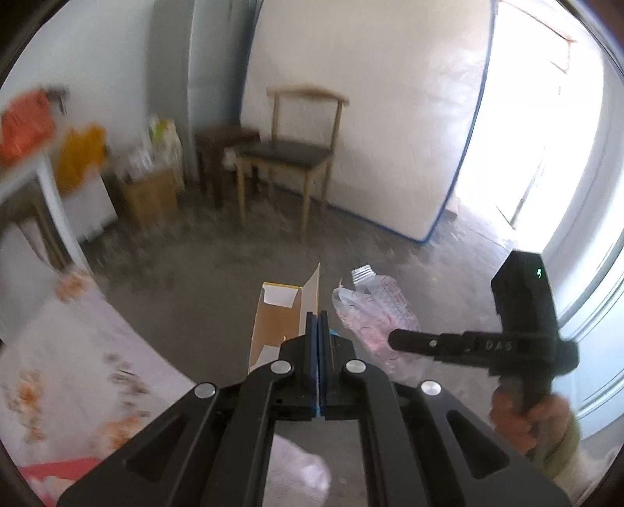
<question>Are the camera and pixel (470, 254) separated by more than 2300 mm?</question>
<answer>nope</answer>
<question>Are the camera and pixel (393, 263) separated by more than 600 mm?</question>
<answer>yep</answer>
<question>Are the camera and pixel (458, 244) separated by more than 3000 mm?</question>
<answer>nope</answer>
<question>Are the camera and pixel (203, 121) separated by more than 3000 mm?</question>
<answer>nope</answer>
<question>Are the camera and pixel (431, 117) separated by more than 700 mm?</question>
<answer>yep</answer>
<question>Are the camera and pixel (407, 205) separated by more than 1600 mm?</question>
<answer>nope</answer>
